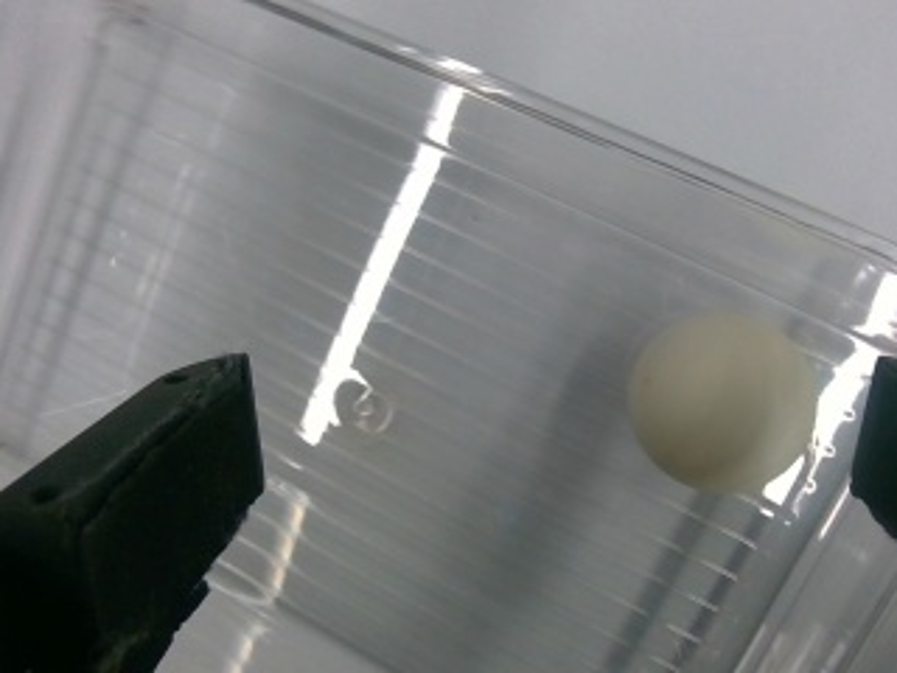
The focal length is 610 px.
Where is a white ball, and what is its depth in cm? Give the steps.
Location: (727, 354)
Edges: (629, 403), (814, 403)
Apparent size = 814 - 629 = 185 px
Physical size ~ 4.0 cm
Distance from the camera = focal length * physical size / apparent size = 610 * 4.0 / 185 = 13.2 cm
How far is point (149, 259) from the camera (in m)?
0.187
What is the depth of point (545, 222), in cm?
16.4
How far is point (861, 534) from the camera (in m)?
0.157
